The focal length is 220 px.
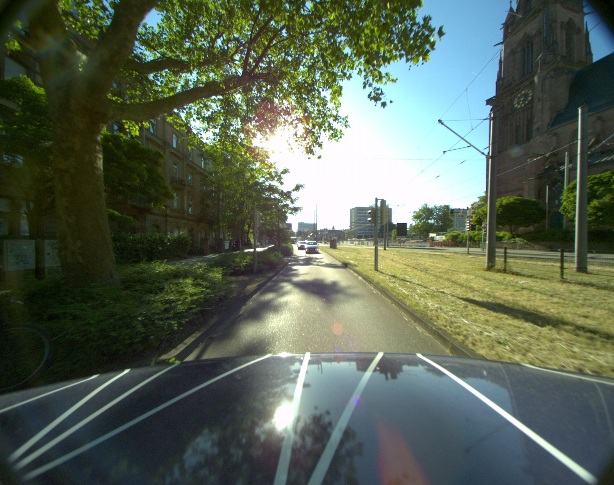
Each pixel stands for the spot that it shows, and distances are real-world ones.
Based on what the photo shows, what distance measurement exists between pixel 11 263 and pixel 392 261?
17.1 meters

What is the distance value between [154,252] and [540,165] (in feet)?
181

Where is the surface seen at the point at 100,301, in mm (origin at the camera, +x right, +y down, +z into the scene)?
(-3272, 894, 3395)

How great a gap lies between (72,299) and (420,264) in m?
14.0

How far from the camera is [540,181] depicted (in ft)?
118

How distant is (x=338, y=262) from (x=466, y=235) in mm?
37011

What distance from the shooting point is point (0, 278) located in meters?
6.56

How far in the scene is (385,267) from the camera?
11.6 metres

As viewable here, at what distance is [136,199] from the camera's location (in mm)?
11670

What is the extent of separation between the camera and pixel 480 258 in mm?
16415

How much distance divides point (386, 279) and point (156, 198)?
11.3 metres

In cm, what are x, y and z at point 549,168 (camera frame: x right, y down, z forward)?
(4072, -1288, 3635)

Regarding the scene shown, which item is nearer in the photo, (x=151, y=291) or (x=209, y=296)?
(x=151, y=291)

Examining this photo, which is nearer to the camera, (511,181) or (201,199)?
(201,199)

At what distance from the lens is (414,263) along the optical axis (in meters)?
13.2

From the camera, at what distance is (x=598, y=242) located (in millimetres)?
22042

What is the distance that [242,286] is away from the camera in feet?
24.9

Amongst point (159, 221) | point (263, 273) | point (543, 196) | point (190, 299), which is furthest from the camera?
point (543, 196)

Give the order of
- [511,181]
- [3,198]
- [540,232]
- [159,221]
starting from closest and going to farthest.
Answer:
1. [3,198]
2. [159,221]
3. [540,232]
4. [511,181]

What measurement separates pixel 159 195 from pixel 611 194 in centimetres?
3610

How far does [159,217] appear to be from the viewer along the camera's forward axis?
23.0 metres

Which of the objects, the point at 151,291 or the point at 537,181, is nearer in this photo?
the point at 151,291

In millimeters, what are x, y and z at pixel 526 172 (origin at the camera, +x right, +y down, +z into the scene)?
(42878, -14051, 42246)
